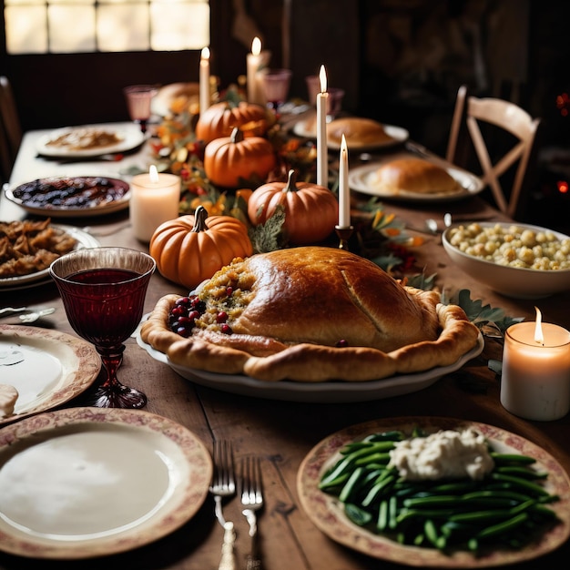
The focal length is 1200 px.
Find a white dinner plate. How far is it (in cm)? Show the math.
Pixel: (316, 388)
Endpoints: (138, 344), (477, 355)
Apparent size = √((477 − 138)² + (355 − 344)²) = 339 px
Physical size ≈ 37.1 cm
Distance = focal length × physical size ÷ apparent size = 1200 × 37.1 ÷ 339 = 131.3 cm
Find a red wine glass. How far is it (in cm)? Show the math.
Pixel: (106, 309)
Endpoints: (98, 249), (118, 407)
Apparent size = √((118 − 98)² + (407 − 249)²) = 159 px
Physical size ≈ 17.6 cm
Distance = focal length × physical size ÷ apparent size = 1200 × 17.6 ÷ 159 = 132.8 cm
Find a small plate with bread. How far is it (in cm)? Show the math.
Pixel: (414, 179)
Endpoints: (349, 176), (483, 184)
Apparent size = √((483 − 349)² + (184 − 176)²) = 134 px
Physical size ≈ 23.9 cm
Distance = focal length × physical size ÷ apparent size = 1200 × 23.9 ÷ 134 = 214.0 cm
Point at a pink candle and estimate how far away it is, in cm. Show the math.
Pixel: (322, 131)
Endpoints: (322, 66), (322, 185)
Apparent size = 185 − 66 = 119 px
Physical size ≈ 17.5 cm
Distance = focal length × physical size ÷ apparent size = 1200 × 17.5 ÷ 119 = 176.5 cm
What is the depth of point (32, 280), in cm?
165.2
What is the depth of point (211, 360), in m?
1.302
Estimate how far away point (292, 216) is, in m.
1.765
